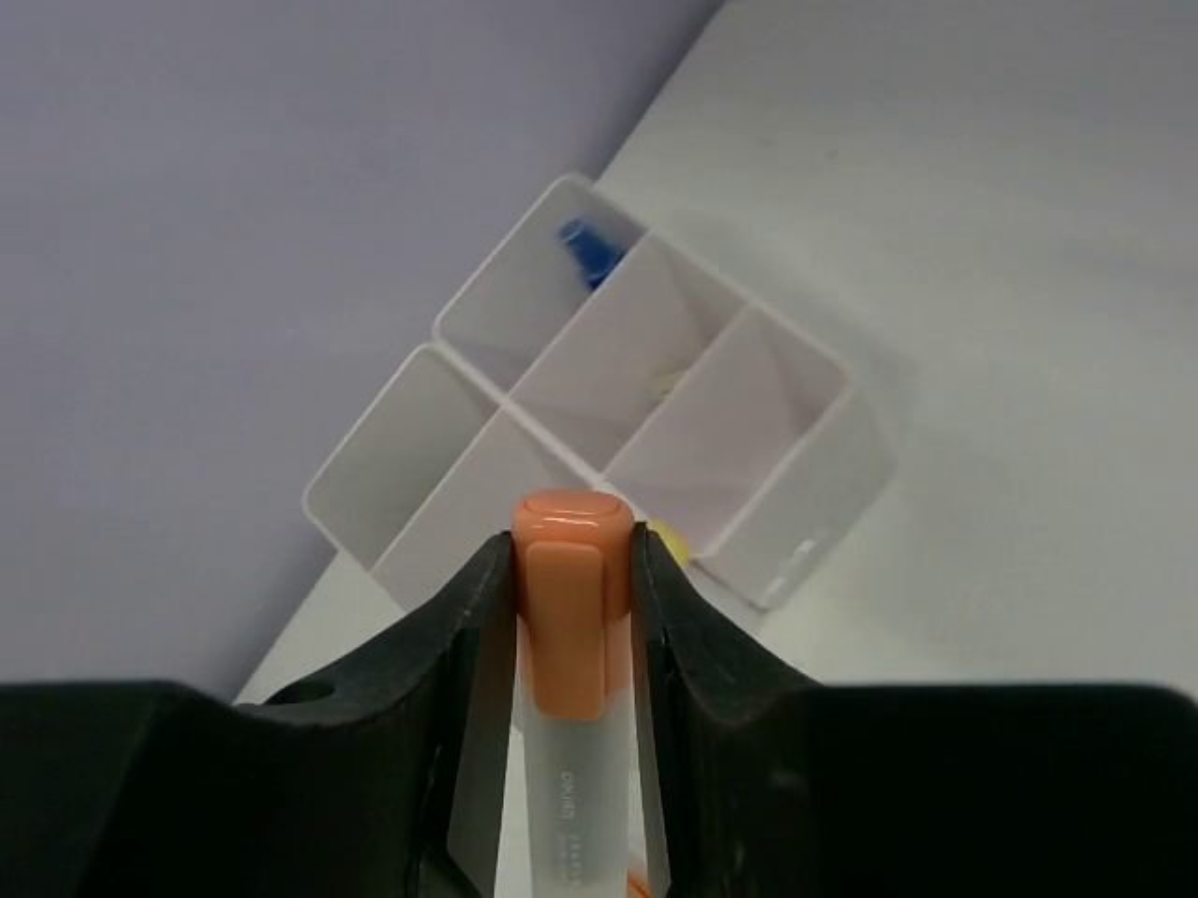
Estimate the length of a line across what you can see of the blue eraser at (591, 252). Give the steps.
Real span ≈ 2.7 cm
Edge pixels: (564, 225), (609, 270)
Span in the image = √((609 − 564)² + (270 − 225)²) = 64 px
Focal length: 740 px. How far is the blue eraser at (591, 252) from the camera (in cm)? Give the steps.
Distance = focal length × real span ÷ span in the image = 740 × 2.7 ÷ 64 = 31.2 cm
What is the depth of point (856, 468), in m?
0.30
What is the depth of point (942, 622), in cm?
28.6
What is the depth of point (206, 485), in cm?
49.6
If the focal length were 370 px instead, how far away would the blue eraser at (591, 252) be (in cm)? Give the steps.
Distance = focal length × real span ÷ span in the image = 370 × 2.7 ÷ 64 = 15.6 cm
